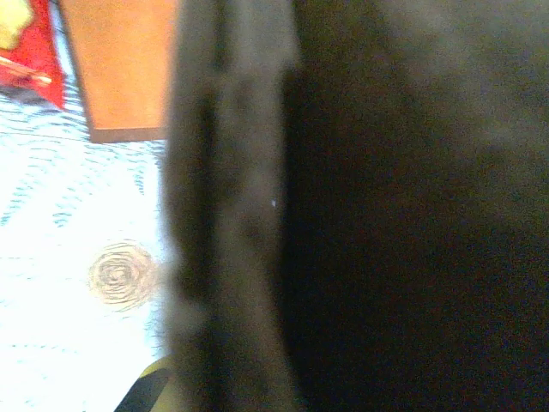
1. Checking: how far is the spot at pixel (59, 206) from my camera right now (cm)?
Somewhere near 16.9cm.
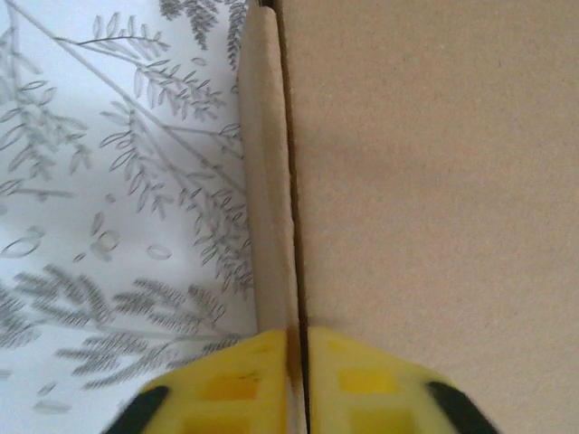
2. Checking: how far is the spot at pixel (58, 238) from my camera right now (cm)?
Somewhere near 11.0cm.
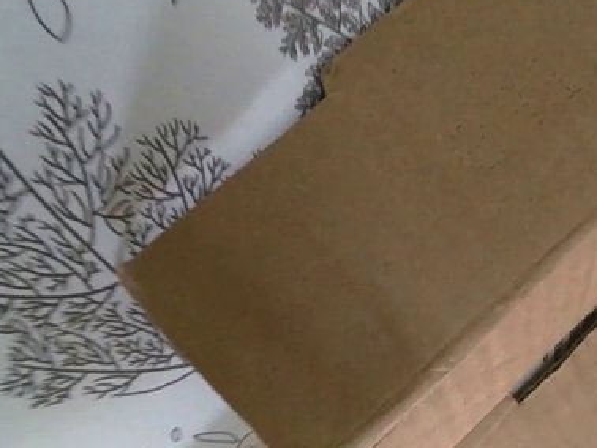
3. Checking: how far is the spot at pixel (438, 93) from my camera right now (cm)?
Somewhere near 11.3cm.
